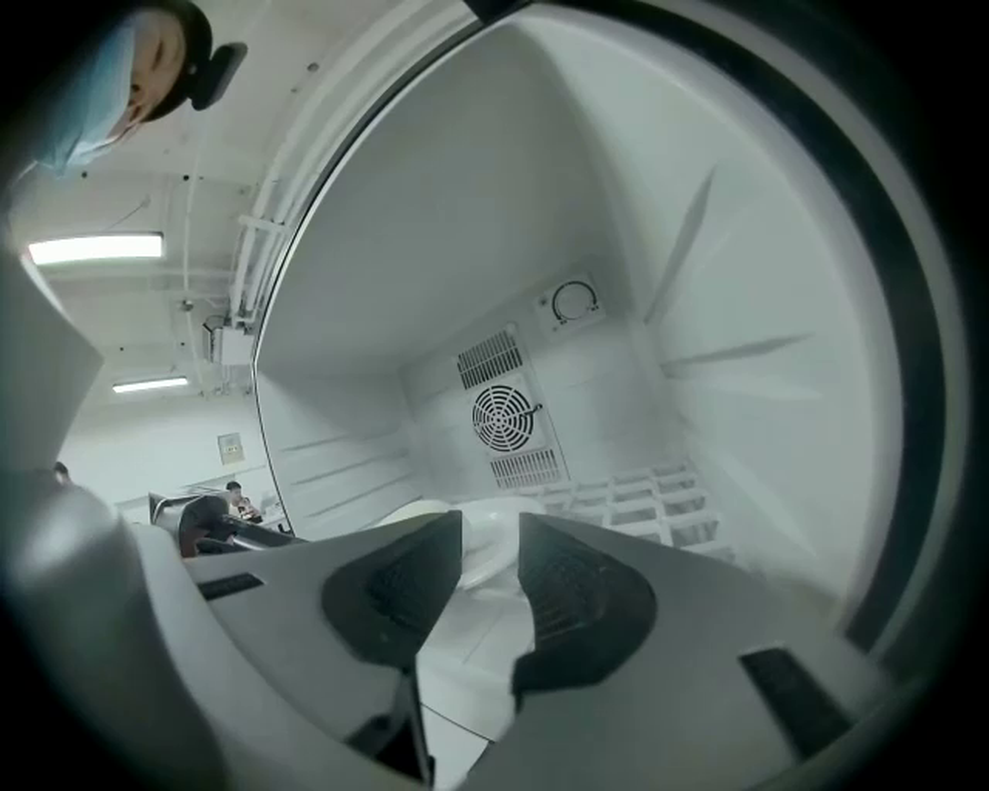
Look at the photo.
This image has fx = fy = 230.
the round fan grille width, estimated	7.7 centimetres.
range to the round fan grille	26.9 centimetres.
